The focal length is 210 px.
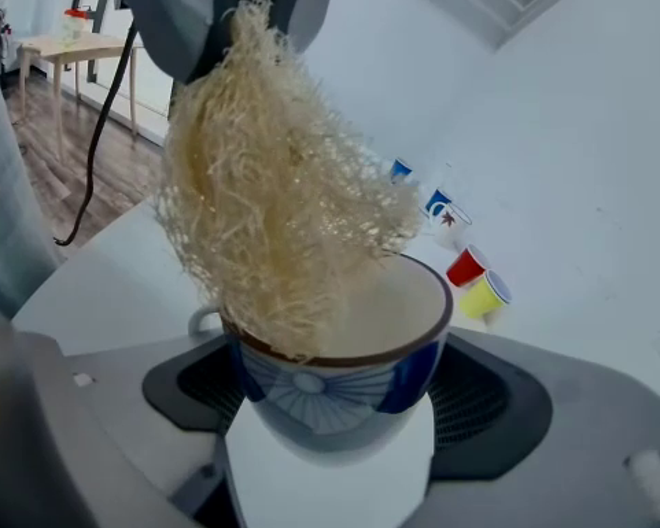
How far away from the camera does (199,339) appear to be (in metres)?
0.082

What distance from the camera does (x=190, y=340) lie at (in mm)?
80

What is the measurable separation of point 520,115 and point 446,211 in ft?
1.518

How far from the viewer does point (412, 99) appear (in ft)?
2.760

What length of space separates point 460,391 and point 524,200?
0.543 metres

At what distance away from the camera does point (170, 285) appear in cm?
17.6

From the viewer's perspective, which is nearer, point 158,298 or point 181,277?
point 158,298

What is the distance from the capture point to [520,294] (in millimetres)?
324

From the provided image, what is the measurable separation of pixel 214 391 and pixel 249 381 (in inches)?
0.65

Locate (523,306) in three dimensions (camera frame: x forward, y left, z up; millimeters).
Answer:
(311, -369, -101)

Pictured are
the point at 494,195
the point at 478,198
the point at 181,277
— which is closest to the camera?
the point at 181,277

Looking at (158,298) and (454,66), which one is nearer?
(158,298)

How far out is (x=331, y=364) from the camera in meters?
0.059

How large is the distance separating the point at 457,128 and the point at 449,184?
0.365m

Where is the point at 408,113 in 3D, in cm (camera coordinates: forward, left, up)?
(89.9, -43.8, 82.7)

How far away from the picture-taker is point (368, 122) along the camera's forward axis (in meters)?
0.984

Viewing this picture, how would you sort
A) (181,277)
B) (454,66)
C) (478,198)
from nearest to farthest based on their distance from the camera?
1. (181,277)
2. (478,198)
3. (454,66)

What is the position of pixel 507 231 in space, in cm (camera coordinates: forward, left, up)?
(39.6, -42.8, 6.2)

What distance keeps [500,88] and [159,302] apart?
46.40 inches

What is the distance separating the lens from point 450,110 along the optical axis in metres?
0.830

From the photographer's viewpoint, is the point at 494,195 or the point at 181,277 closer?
the point at 181,277

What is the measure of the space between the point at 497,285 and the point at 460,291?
8.5 cm

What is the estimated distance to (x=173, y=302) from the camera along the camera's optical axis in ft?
0.558
